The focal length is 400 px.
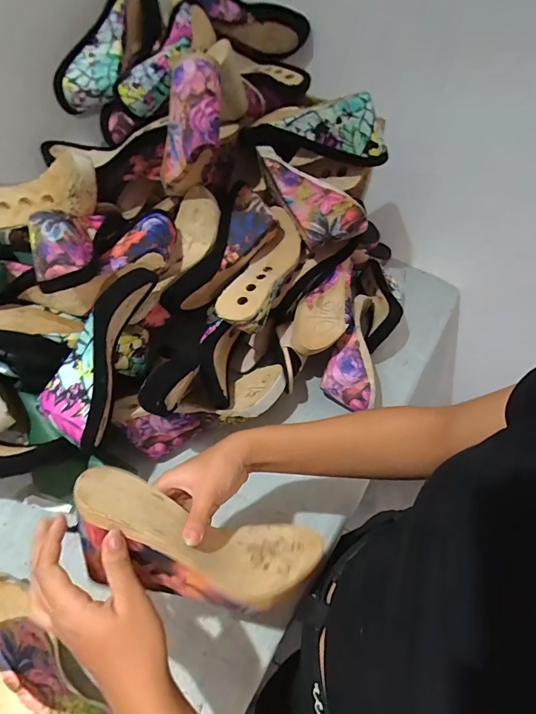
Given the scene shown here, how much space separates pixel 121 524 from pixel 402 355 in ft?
1.820

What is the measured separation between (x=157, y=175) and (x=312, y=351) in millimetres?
365

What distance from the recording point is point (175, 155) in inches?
21.58

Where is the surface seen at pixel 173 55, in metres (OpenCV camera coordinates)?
(-0.131, -0.415, 0.547)

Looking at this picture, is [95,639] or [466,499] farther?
[95,639]

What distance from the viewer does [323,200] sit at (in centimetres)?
58.2

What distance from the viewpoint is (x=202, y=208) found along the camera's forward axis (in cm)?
59.7

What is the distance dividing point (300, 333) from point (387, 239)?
15.95 inches

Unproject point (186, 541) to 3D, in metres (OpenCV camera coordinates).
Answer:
(-0.069, 0.156, 0.335)

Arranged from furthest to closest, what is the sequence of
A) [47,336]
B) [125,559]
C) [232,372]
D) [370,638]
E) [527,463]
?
[232,372] > [47,336] > [125,559] > [370,638] > [527,463]

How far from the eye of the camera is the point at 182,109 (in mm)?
487

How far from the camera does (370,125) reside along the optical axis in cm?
55.7

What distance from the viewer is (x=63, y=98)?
0.584 m

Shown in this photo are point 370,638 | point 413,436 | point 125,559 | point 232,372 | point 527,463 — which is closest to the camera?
point 527,463

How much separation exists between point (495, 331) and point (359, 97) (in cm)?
47.8

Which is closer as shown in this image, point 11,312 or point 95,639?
point 95,639

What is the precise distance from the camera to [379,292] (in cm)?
73.4

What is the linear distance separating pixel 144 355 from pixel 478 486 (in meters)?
0.489

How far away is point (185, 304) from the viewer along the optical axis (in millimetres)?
559

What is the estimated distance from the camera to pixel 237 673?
43.1 cm

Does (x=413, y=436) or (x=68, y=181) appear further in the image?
(x=68, y=181)

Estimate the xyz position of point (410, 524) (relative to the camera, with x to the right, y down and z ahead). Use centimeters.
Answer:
(9.0, 10.6, 25.0)

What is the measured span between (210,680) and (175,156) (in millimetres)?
640
